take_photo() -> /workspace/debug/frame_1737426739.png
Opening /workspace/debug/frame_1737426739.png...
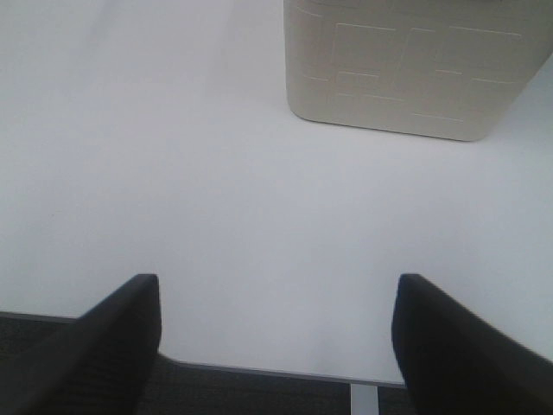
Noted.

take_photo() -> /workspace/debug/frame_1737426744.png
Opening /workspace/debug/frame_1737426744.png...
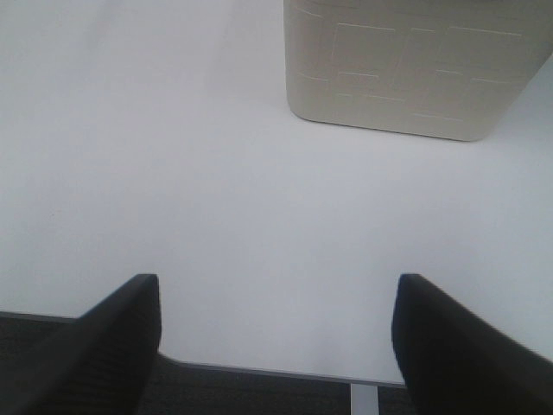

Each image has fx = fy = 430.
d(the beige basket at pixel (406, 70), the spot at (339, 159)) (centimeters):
9.8
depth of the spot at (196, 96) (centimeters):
44.5
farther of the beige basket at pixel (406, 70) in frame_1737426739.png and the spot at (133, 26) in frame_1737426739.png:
spot at (133, 26) in frame_1737426739.png
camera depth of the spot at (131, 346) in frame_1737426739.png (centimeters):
9.7
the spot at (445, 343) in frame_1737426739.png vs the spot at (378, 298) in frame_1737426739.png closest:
spot at (445, 343) in frame_1737426739.png
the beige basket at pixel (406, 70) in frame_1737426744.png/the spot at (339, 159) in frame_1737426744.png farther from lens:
spot at (339, 159) in frame_1737426744.png
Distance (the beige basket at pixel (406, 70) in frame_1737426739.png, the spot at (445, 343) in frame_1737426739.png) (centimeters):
29.4
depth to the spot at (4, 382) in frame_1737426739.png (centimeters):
6.8
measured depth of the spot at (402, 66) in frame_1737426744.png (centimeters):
34.3
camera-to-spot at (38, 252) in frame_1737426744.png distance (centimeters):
34.2
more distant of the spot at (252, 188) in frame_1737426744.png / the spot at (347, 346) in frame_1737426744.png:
spot at (252, 188) in frame_1737426744.png
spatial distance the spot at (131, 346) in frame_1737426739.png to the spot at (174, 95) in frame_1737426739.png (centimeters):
37.9
